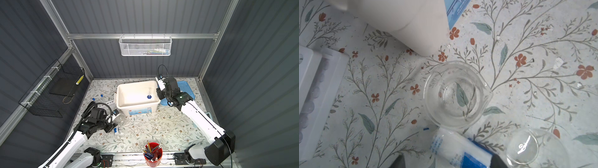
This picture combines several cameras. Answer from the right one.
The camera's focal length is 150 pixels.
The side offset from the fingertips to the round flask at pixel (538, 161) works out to four inches to the right.
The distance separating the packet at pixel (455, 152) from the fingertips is three inches.
